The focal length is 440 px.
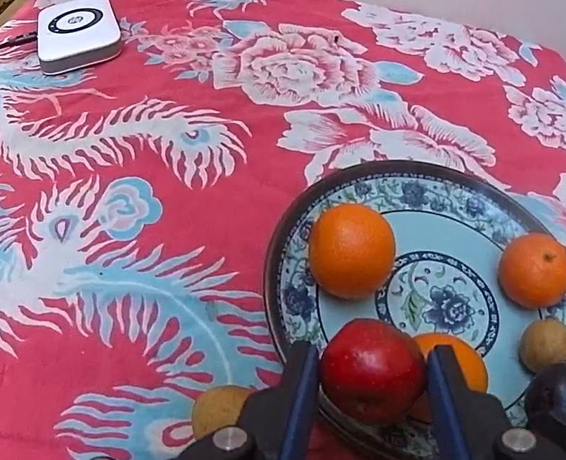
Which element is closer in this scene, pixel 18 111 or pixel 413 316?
pixel 413 316

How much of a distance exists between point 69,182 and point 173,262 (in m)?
0.075

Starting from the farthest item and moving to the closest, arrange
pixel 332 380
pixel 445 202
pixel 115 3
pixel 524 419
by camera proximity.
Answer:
pixel 115 3 > pixel 445 202 > pixel 524 419 > pixel 332 380

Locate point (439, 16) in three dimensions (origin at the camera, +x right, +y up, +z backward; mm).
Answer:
(148, 218, -383)

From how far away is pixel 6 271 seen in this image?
0.538ft

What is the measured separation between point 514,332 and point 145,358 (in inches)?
6.00

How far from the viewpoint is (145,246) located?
18.1 cm

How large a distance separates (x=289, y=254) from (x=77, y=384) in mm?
97

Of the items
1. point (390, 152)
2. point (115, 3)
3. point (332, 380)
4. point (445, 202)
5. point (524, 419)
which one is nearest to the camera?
point (332, 380)

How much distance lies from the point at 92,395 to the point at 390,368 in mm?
105

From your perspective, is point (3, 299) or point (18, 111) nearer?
point (3, 299)

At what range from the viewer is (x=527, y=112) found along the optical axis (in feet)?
0.986

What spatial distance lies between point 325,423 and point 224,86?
0.671 feet

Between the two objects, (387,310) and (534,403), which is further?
(387,310)

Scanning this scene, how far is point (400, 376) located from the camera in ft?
0.357

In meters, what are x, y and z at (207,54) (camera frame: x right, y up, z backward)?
(-0.055, 0.118, -0.281)

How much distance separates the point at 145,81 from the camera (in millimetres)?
253

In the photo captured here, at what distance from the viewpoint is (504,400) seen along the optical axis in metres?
0.147

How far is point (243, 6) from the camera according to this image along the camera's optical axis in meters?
0.332

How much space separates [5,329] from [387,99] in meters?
0.251

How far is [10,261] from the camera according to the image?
0.549 ft

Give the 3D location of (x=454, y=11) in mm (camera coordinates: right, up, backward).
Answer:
(163, 224, -379)

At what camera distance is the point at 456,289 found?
0.590ft
